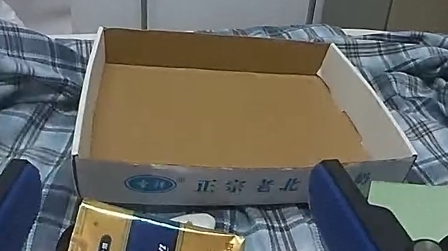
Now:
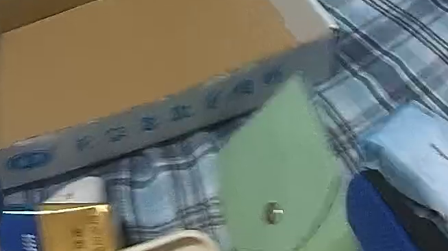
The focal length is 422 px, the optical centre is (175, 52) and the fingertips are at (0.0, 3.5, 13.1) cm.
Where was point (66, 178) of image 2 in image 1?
[173, 210]
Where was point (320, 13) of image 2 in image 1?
[405, 140]
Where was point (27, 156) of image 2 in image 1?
[150, 179]
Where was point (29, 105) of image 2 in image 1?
[134, 137]
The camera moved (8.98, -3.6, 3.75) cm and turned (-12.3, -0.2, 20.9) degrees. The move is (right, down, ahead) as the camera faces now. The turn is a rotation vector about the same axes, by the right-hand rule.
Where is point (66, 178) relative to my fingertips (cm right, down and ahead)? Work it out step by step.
Match in image 1: (173, 210)
Lens distortion: significant, but it mostly cancels in the depth
With the camera's turn undone = (173, 210) rotated by (12.3, 0.2, -20.9) degrees = (212, 106)
Parallax in x = 212 - 66 = 146 px
Pixels from centre = 212 - 175 = 37 px
Depth = (focal length * move right - pixels from centre * move ahead) / parallax = (422 * 8.98 - 37 * 3.75) / 146 = (3789.56 - 138.75) / 146 = 3650.81 / 146 = 25.0 cm
Right of the camera ~ -6.8 cm
Down from the camera ~ 7.9 cm
Offset = (right, down, depth) - fingertips = (-6.8, 7.9, 25.0) - (0.0, 3.5, 13.1) = (-6.8, 4.4, 11.9) cm
Is that point where the fingertips would close? no
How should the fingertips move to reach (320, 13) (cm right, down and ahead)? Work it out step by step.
Match in image 1: (405, 140)
Lens distortion: too large to triangulate
Estimated depth ~ 24.5 cm
Right of the camera ~ 8.8 cm
Down from the camera ~ -2.4 cm
Offset = (right, down, depth) - fingertips = (8.8, -2.4, 24.5) - (0.0, 3.5, 13.1) = (8.8, -5.9, 11.4) cm
Is that point where the fingertips would close? no
